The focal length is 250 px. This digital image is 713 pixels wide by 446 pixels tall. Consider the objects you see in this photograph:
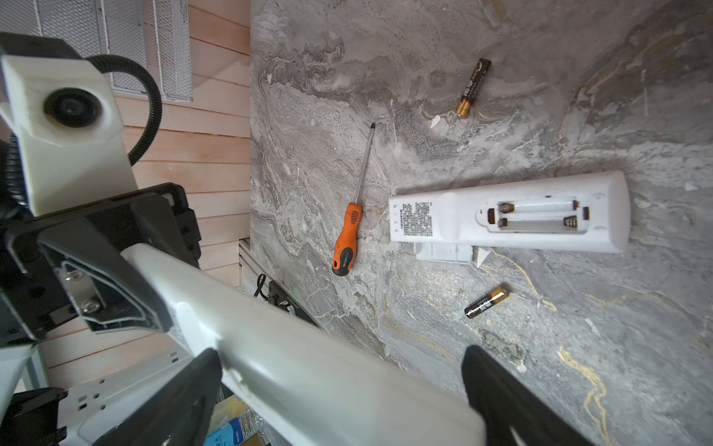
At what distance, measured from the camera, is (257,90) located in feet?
1.80

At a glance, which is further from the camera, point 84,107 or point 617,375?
point 617,375

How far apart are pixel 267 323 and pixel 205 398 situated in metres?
0.03

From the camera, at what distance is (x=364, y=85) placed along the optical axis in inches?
12.48

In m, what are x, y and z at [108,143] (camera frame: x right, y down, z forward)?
(-0.131, -0.040, 0.141)

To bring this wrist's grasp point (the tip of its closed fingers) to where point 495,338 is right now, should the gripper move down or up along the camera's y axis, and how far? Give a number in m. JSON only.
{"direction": "down", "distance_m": 0.053}

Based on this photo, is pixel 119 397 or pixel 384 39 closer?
pixel 384 39

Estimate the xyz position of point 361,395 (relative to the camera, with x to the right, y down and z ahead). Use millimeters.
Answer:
(6, 43, 64)

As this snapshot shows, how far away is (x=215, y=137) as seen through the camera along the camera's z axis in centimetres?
62.9

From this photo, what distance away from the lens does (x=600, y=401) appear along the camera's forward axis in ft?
0.60

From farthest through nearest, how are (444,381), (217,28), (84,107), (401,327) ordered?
(217,28) > (401,327) > (444,381) > (84,107)

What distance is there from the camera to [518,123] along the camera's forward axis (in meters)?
0.20

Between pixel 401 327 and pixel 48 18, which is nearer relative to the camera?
pixel 401 327

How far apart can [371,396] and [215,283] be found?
79 mm

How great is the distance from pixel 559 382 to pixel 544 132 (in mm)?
185

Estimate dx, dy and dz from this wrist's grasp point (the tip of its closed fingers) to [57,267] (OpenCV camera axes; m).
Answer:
(-0.144, -0.027, 0.034)

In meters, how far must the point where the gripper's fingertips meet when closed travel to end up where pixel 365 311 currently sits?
0.28

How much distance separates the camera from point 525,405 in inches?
2.57

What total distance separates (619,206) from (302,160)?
0.39m

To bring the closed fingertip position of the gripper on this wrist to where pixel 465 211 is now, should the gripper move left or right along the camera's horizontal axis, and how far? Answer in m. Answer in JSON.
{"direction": "right", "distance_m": 0.111}

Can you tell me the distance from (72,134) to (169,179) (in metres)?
0.54

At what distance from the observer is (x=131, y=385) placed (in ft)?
1.14

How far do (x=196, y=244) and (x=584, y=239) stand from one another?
11.04 inches

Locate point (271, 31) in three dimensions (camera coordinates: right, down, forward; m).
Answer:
(-0.130, -0.338, 0.478)

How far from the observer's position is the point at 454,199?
0.23m

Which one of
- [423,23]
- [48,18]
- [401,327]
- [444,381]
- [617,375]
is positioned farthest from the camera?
[48,18]

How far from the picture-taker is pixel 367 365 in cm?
7.0
